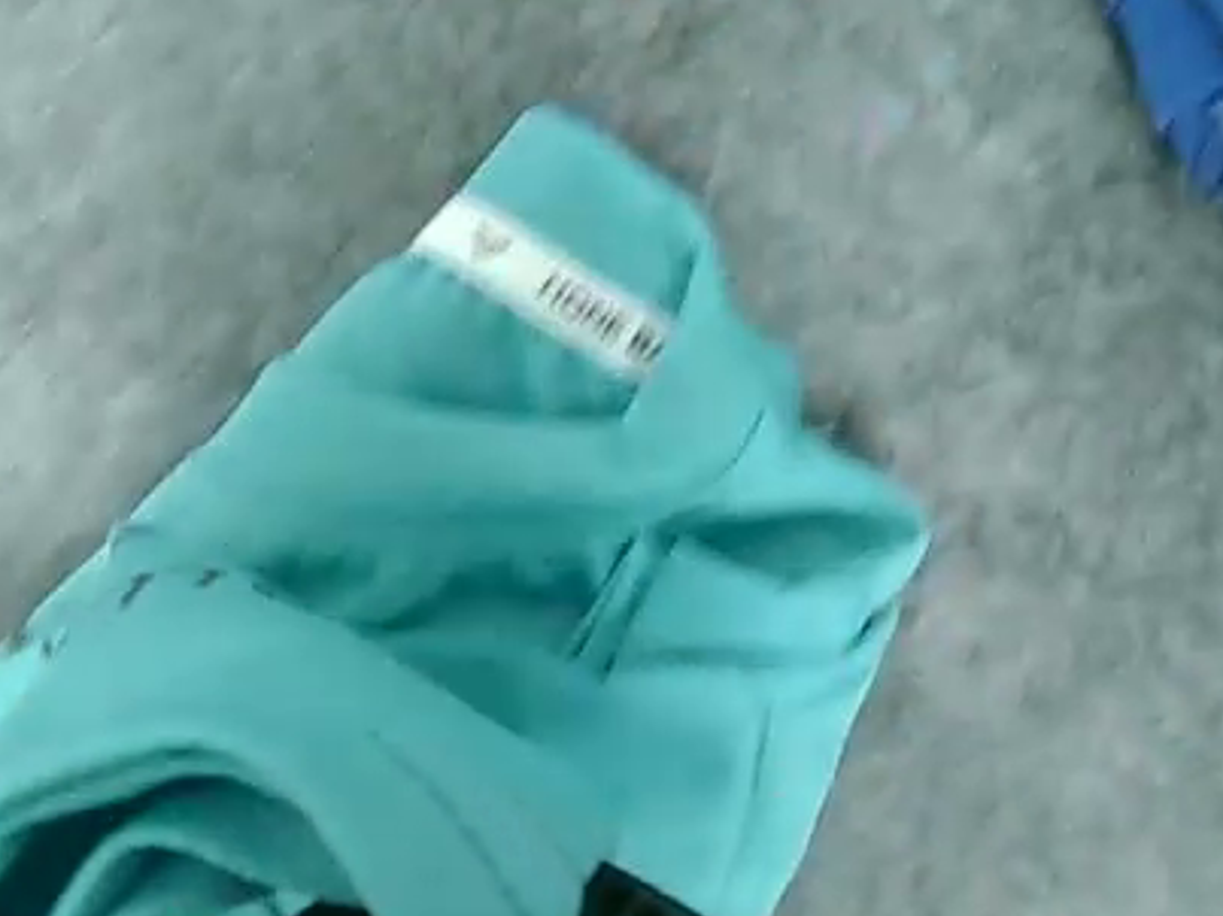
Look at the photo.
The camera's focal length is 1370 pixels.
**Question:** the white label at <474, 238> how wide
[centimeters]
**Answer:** 1.1 centimeters.

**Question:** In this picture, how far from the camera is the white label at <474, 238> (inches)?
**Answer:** 8.0 inches.

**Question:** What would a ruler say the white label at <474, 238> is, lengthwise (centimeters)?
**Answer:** 3.9 centimeters.

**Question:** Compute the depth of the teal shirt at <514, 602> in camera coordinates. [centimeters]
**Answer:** 18.9 centimeters.

